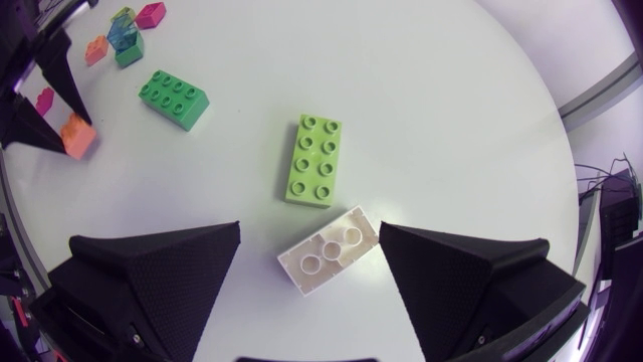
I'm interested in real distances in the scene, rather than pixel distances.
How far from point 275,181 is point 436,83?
204 mm

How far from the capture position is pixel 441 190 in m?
0.18

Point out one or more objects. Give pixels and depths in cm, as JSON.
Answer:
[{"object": "white brick", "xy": [329, 249], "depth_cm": 13.7}]

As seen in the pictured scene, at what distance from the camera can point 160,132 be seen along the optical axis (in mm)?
164

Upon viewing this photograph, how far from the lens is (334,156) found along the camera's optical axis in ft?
0.51

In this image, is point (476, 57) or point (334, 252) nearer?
point (334, 252)

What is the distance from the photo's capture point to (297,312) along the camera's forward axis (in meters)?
0.14

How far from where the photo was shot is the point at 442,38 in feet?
0.82

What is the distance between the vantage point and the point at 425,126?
19.9 centimetres

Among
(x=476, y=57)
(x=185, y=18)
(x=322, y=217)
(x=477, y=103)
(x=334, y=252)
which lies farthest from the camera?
(x=476, y=57)

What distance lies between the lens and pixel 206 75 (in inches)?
7.22

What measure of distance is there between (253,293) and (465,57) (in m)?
0.38

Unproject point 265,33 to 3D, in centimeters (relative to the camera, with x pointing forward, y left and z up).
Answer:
(20.6, 4.9, 14.1)

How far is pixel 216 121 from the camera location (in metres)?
0.17

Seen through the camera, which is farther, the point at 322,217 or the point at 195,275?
the point at 322,217

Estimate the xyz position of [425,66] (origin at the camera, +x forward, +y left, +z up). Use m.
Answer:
(0.224, -0.130, 0.119)

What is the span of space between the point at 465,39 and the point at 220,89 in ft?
1.21

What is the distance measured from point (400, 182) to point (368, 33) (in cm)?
17.3
